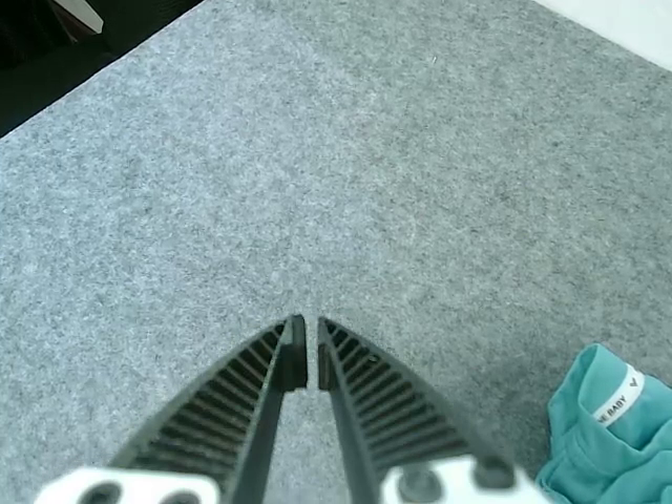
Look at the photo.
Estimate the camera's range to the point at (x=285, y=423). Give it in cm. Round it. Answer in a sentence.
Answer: Its depth is about 28 centimeters.
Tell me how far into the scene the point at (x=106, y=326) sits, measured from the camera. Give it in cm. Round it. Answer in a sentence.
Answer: That's 30 centimeters.
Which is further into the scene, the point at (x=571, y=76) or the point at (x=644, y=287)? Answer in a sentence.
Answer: The point at (x=571, y=76) sits farther back.
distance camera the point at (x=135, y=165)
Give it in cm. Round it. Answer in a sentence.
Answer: I'd estimate 35 centimeters.
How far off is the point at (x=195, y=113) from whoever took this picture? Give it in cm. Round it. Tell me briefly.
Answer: Roughly 37 centimeters from the viewpoint.
